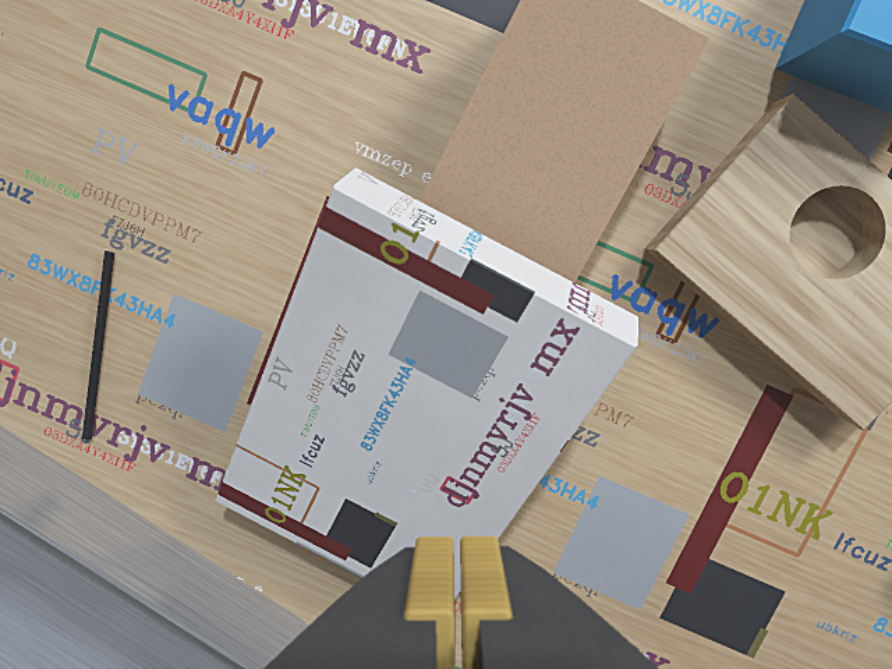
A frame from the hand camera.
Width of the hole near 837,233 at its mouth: 3 cm
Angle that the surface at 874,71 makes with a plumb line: 0 deg
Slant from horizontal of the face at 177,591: 90 deg
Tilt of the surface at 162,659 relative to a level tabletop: 0 deg
